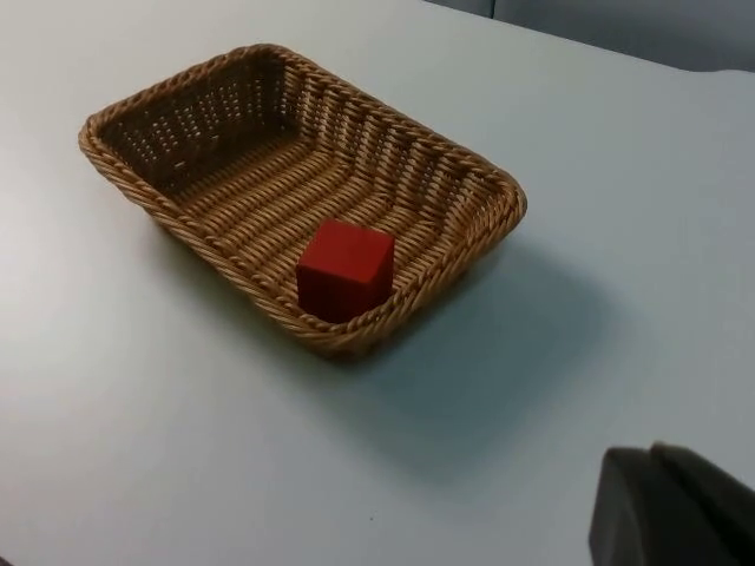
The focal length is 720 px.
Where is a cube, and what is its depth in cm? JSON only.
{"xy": [343, 269], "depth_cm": 43.1}
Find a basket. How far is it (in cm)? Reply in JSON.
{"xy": [389, 118], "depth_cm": 54.7}
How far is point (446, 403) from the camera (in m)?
0.449
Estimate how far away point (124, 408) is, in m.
0.448
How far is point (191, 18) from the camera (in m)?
0.777
